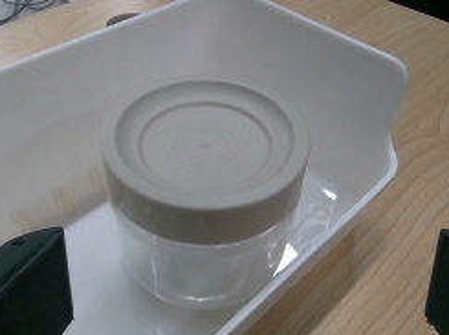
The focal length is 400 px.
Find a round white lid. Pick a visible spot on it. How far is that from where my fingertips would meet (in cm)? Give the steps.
Where the fingertips would meet: pixel (248, 246), depth ≈ 11.4 cm
Round white lid: pixel (204, 141), depth ≈ 15.7 cm
Forward = object depth − fingertip depth = 15.7 − 11.4 = 4.3 cm
Right of the fingertips ≈ -1.4 cm
Down from the fingertips ≈ -3.8 cm
Straight-line distance = √(forward² + right² + down²) = √(4.3² + (-1.4)² + (-3.8)²) = 5.9 cm
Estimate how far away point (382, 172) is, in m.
0.21
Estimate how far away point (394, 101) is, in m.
0.19
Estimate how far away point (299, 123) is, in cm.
15.6
